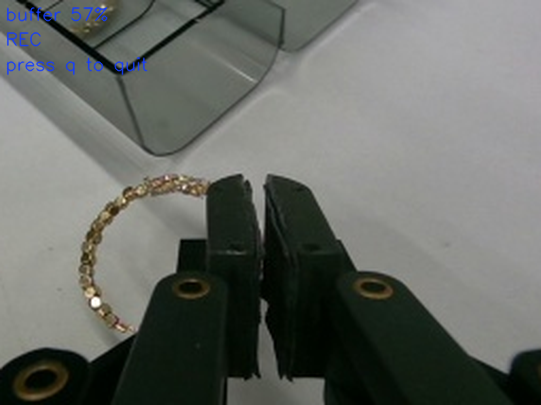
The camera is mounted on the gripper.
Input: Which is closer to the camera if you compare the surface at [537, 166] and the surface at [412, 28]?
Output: the surface at [537, 166]
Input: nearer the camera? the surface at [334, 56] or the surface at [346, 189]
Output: the surface at [346, 189]
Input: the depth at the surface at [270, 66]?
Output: 0.158 m
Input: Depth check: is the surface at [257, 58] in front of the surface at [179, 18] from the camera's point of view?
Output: yes
